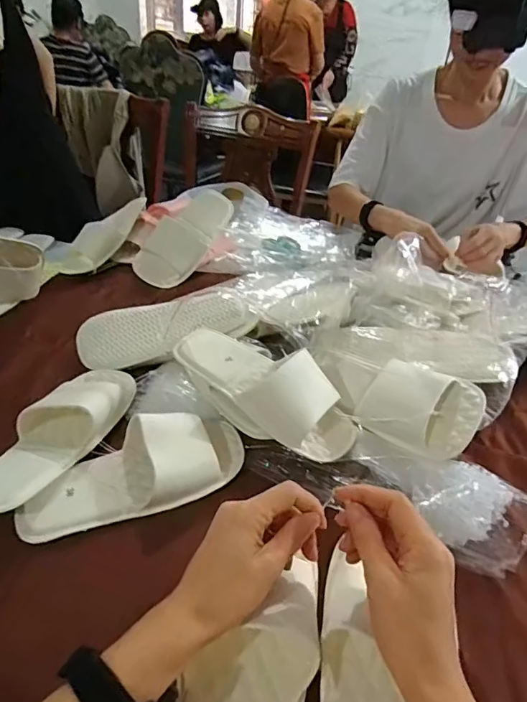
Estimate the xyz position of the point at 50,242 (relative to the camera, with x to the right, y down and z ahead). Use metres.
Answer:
(-0.534, -0.271, 1.179)

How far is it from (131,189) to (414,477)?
1.451 m

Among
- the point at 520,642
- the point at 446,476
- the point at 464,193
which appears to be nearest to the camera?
the point at 520,642

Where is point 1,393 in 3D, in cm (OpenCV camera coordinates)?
(-32.8, 5.3, 58.7)

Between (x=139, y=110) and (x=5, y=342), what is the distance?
49.74 inches

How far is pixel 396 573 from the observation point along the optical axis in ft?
1.019

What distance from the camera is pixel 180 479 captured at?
18.57 inches

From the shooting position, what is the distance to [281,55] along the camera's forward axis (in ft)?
8.177

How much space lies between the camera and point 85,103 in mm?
1552

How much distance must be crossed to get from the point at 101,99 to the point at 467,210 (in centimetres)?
124.6

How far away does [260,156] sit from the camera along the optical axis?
150.5 cm

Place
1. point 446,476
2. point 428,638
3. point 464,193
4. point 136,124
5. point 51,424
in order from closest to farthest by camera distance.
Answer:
point 428,638, point 446,476, point 51,424, point 464,193, point 136,124

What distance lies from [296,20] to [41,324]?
239.5 cm

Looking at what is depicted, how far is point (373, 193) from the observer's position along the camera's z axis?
1122 millimetres

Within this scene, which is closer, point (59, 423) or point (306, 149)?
point (59, 423)

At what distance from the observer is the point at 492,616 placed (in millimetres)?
420

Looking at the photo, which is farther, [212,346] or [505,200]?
[505,200]

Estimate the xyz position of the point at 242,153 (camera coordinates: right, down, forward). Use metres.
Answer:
(-0.069, -0.641, 1.523)

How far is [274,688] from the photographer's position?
0.347m

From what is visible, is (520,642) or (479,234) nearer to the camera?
(520,642)

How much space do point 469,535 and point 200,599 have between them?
0.276m

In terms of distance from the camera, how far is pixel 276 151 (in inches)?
58.68

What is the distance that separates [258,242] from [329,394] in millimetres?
553
